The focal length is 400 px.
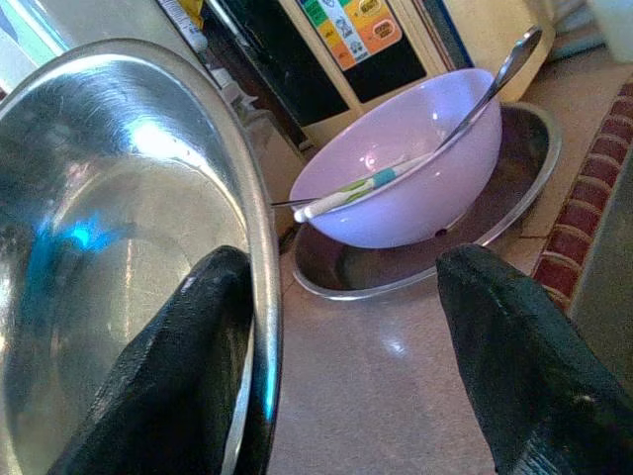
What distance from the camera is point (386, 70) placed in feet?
1.009

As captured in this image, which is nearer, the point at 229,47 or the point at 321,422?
the point at 321,422

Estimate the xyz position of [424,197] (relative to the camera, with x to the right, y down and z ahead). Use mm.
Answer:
(56, -18, 205)

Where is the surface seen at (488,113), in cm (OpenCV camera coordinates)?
(8.8, -6.1, 20.2)

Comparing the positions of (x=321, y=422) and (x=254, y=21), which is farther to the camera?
(x=254, y=21)

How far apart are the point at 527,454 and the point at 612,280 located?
0.180 meters

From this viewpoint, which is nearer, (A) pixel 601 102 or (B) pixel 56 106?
(B) pixel 56 106

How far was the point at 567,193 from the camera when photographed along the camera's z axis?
8.41 inches

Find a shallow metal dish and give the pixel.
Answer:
[495,213]

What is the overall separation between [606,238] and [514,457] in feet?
0.590

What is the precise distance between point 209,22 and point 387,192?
299 mm

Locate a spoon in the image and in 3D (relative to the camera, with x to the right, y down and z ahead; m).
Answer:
(495,84), at (0.070, -0.058, 0.153)

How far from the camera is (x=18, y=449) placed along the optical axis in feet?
0.469

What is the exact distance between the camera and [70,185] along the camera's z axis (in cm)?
15.9

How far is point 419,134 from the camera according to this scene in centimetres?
28.4

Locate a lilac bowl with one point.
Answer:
(405, 178)

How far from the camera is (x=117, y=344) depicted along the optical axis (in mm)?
144

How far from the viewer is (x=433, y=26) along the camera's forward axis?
0.264 metres

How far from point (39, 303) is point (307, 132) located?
1.029 feet

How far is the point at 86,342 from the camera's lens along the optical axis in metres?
0.151
